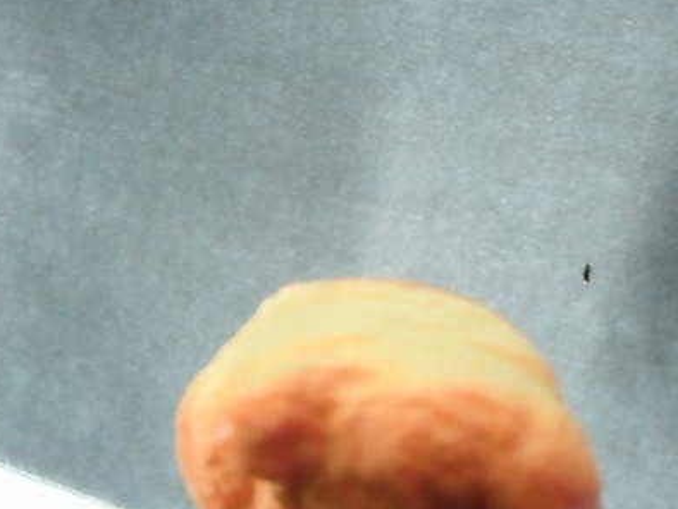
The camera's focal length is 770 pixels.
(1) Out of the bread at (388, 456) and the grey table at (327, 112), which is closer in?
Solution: the bread
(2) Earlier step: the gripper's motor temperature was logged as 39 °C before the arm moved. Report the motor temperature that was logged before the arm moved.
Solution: The logged motor temperature was 39 °C.
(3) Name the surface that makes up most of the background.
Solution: A plain grey surface
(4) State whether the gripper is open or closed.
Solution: The gripper's fingers can't be clearly seen, so I can't tell whether it is open or closed.
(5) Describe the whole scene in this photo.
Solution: A rounded, blurry object with a pale yellow top and orange-brown patches, resembling a piece of bread, fills the lower middle of the view. Behind it is a plain grey surface with a small dark speck on the right. A bright white area shows in the bottom left corner.
